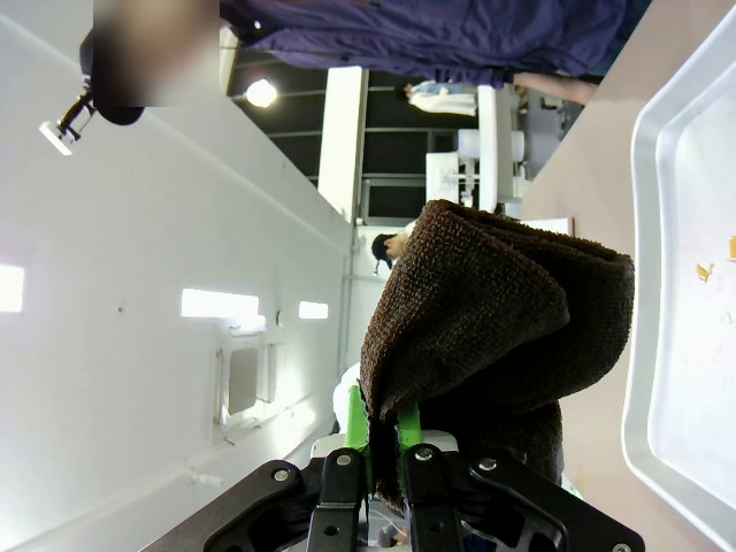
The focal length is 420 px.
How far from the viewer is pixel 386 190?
21.870 ft

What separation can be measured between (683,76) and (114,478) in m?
2.42

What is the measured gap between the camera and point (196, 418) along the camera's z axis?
2.50 meters

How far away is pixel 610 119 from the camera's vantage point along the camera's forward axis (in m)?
0.48

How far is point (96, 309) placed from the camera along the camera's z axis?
5.528 feet

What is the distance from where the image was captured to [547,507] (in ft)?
0.26

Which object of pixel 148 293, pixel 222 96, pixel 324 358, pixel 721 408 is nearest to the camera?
pixel 721 408

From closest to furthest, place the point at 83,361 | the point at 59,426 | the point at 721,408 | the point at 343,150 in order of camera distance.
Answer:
the point at 721,408, the point at 59,426, the point at 83,361, the point at 343,150

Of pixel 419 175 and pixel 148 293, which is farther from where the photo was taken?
pixel 419 175

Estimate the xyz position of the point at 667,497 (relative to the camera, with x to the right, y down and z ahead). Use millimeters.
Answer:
(242, 173, 246)

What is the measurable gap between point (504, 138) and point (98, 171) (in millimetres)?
1983

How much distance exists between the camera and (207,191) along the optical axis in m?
2.63

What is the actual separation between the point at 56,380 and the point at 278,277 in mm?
2535

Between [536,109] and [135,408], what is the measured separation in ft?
14.48

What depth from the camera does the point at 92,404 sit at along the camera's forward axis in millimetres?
1627

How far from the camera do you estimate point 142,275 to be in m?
2.03

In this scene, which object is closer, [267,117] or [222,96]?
[222,96]

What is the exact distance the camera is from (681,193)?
0.31 meters

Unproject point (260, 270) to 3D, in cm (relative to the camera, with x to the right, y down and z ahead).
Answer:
(-90.4, -11.3, 347.1)

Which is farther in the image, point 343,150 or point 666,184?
point 343,150

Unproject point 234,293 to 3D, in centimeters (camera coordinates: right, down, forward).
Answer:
(-99.7, 7.2, 303.4)

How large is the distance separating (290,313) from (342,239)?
84.04 inches

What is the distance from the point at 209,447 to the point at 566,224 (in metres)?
2.73
